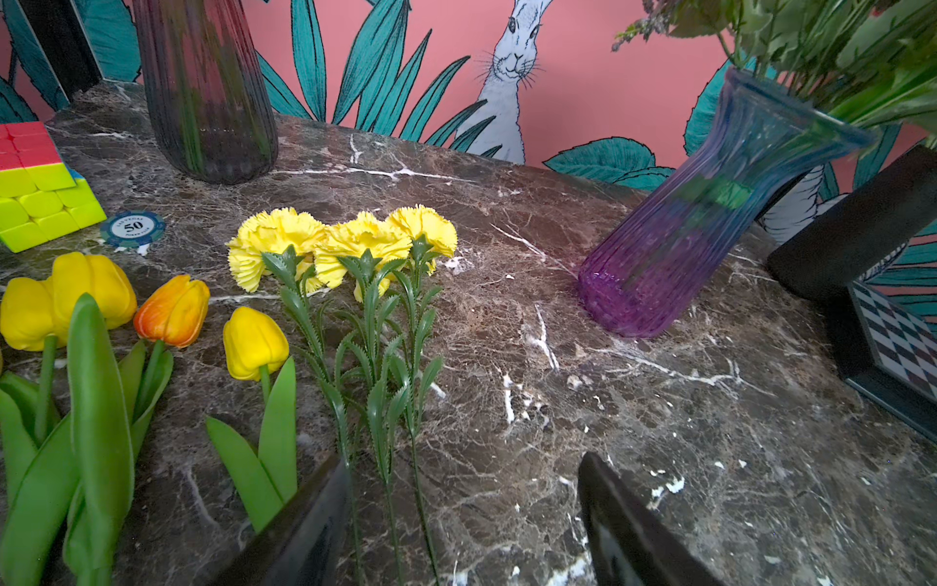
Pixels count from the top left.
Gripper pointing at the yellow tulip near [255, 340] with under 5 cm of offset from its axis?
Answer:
no
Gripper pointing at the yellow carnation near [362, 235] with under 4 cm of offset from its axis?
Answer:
no
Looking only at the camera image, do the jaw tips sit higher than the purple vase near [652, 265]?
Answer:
no
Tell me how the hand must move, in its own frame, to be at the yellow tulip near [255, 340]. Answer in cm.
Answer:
12.7 cm left / 3.4 cm down / 10.5 cm forward
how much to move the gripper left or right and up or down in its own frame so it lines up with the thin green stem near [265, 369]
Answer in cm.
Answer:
12.3 cm left / 5.0 cm down
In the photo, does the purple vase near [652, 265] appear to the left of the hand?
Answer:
no
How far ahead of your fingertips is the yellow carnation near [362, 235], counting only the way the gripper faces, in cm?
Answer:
17.8 cm
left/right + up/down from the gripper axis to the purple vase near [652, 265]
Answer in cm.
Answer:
17.5 cm right / 3.3 cm down
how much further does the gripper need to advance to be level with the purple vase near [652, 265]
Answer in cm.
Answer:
21.1 cm
